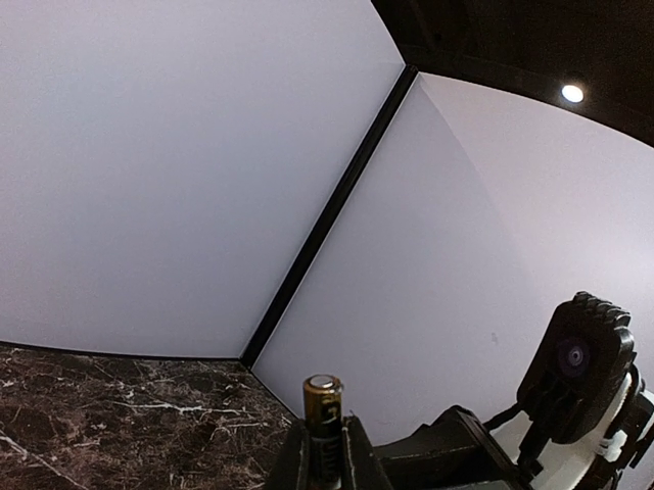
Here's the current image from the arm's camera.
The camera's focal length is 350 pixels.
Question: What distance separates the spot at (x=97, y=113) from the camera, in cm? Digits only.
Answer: 42.8

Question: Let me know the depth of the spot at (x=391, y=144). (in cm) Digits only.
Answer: 89.6

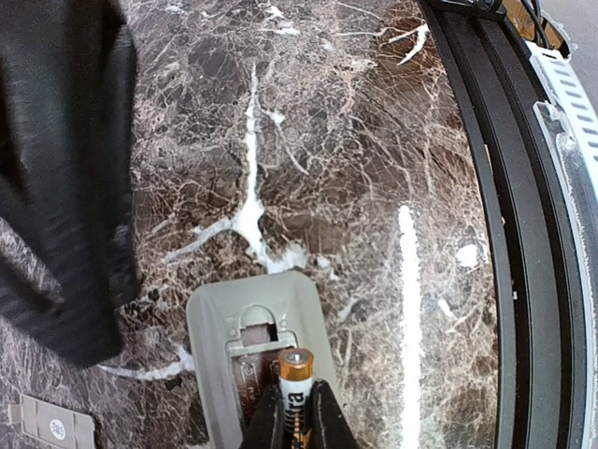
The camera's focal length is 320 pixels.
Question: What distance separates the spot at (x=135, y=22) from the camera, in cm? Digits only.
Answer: 21.0

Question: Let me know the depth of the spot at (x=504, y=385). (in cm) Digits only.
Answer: 10.7

